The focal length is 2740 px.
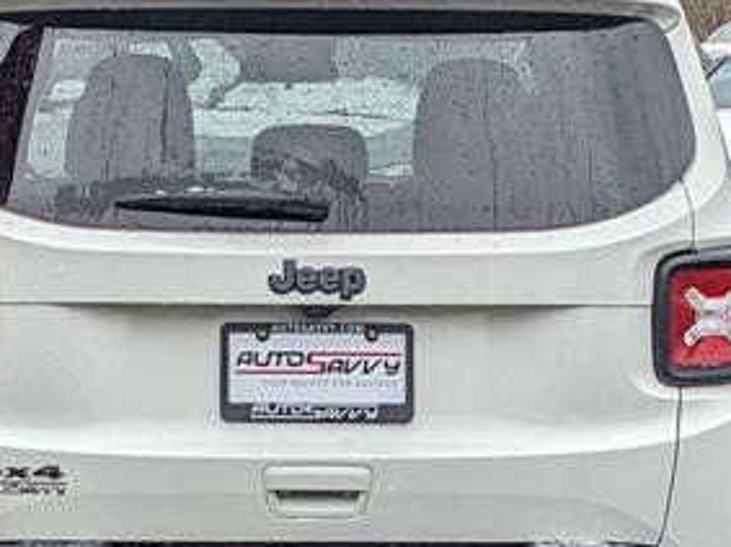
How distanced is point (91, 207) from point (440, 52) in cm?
68

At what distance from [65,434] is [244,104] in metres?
0.67

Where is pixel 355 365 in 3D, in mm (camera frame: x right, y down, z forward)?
(-18, 157, 4697)

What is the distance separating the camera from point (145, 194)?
478 centimetres

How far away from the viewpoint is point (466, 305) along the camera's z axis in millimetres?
4686

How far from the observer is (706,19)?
49.2 meters

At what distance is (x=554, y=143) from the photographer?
4822mm

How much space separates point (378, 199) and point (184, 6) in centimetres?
49

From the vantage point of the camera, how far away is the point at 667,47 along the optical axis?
4940 millimetres

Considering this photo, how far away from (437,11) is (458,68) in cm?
11

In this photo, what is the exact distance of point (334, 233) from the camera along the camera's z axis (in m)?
4.73

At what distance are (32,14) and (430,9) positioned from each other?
71cm

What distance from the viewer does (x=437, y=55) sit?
4.90m

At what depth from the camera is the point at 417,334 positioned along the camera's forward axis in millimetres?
4710

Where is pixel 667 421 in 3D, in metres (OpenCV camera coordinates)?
(0.52, 0.26, 4.74)

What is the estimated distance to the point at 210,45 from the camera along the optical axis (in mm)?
4903

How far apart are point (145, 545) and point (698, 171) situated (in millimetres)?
1168

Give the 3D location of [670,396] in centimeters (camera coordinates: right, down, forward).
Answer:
(53, 21, 475)
